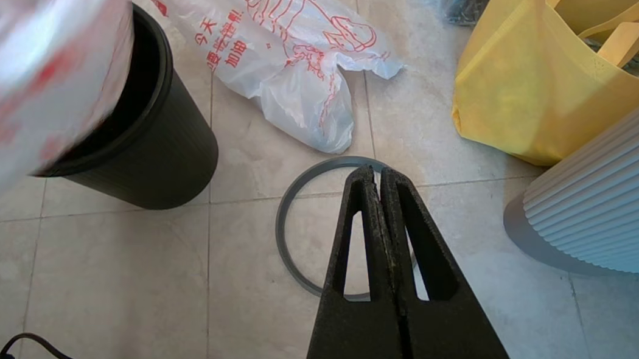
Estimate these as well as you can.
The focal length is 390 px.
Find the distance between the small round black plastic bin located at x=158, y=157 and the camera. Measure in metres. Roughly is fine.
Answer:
Roughly 0.54 m.
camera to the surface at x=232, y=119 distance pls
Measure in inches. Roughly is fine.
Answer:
30 in or so.
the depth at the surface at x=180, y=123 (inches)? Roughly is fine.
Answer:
The camera is 22 in from the surface at x=180, y=123.
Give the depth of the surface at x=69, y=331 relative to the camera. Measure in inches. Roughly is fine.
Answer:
Its depth is about 26 in.
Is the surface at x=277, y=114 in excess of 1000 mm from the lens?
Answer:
no
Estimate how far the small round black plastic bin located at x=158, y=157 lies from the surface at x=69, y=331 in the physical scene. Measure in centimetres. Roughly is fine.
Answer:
They're about 36 cm apart.
